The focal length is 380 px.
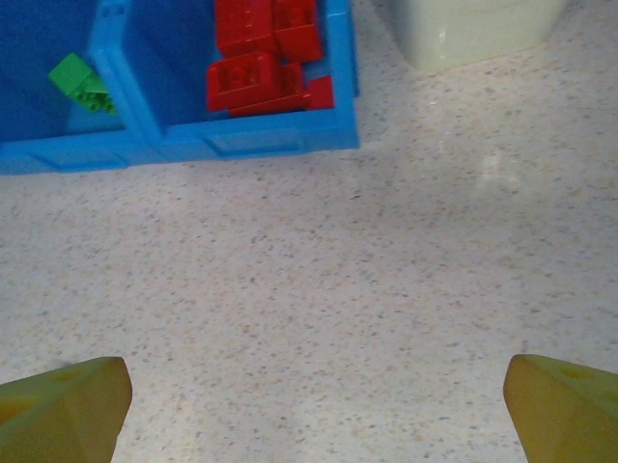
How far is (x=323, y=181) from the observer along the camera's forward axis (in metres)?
0.301

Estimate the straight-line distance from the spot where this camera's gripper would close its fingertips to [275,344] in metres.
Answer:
0.188

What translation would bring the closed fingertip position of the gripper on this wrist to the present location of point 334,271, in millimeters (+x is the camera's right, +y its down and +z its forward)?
(16, -8, 186)

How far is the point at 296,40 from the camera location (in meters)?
0.307

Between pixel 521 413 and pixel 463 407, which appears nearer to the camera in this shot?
pixel 521 413

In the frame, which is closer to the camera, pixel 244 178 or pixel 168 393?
pixel 168 393

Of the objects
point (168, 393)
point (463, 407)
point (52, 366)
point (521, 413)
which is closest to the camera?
point (521, 413)

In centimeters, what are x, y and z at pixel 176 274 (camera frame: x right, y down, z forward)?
(-10.9, 3.2, 30.6)

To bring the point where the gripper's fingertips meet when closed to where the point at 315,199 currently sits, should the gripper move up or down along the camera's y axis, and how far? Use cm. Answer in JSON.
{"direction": "up", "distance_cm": 6.3}

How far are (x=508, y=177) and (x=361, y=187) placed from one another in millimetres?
106

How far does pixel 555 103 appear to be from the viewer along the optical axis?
27.9 centimetres

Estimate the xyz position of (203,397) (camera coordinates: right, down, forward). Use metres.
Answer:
(-0.078, 0.118, 0.273)

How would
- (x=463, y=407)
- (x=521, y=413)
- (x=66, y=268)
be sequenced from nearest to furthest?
(x=521, y=413) → (x=463, y=407) → (x=66, y=268)

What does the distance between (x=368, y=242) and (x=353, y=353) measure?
3.14 inches

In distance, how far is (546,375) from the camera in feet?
0.256

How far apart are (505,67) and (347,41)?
158 millimetres

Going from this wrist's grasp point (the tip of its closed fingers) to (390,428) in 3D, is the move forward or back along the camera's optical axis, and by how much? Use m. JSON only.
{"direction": "forward", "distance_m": 0.149}

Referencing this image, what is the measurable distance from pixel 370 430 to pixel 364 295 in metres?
0.088

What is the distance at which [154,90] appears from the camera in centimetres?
26.4

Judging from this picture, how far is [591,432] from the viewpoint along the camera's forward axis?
6.6 cm

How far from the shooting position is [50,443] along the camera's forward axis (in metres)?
0.067

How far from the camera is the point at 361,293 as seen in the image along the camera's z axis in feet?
0.887

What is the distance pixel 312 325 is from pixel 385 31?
25.8cm

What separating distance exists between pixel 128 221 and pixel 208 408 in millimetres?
172

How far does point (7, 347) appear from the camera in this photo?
0.320 meters

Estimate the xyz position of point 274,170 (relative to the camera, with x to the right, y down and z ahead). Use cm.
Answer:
(-2.9, -5.4, 31.3)

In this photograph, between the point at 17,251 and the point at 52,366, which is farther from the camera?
the point at 17,251
